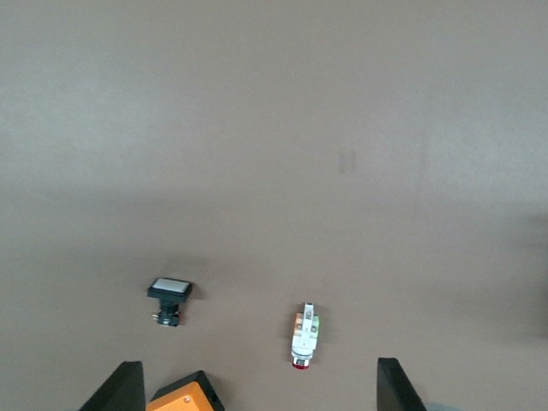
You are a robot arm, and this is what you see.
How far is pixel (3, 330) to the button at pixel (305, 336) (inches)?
16.9
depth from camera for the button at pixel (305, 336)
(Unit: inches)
19.5
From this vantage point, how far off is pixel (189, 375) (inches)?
21.6
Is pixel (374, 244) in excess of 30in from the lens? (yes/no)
no
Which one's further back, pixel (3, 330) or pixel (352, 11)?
pixel (3, 330)
